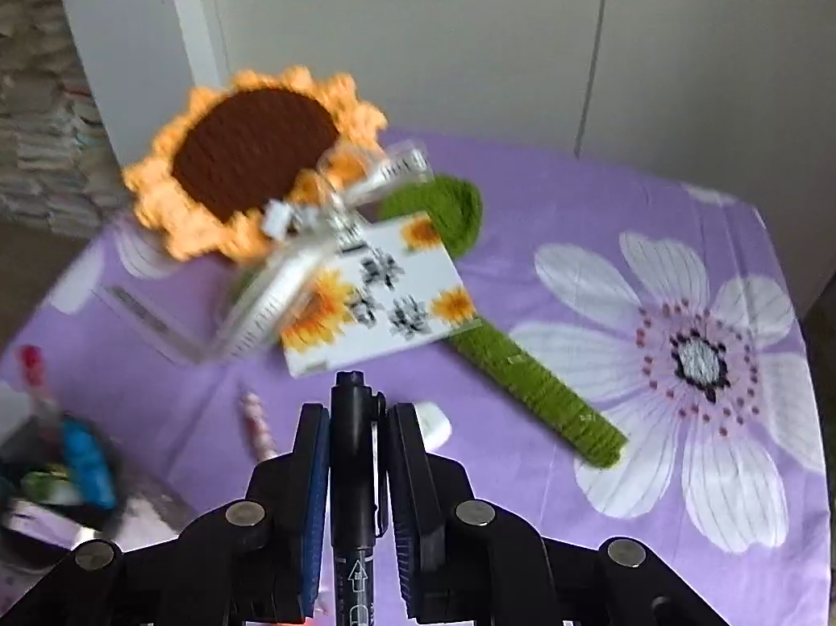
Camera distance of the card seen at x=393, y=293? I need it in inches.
About 11.0 inches.

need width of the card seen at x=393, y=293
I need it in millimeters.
About 93 millimeters.

